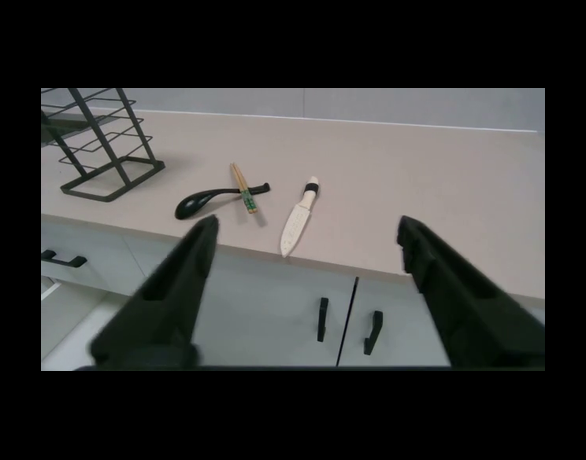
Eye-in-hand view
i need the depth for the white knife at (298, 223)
377 mm.

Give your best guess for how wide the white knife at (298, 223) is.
30 mm.

